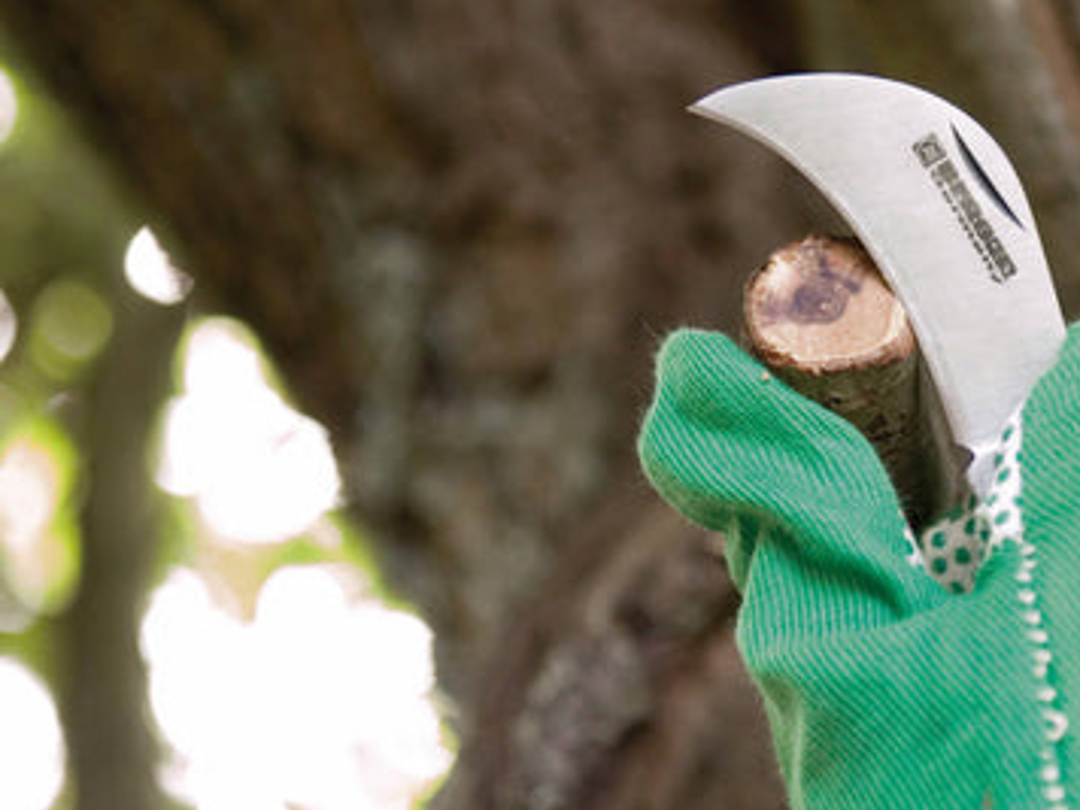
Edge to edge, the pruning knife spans 26 mm.
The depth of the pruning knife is 381 mm.
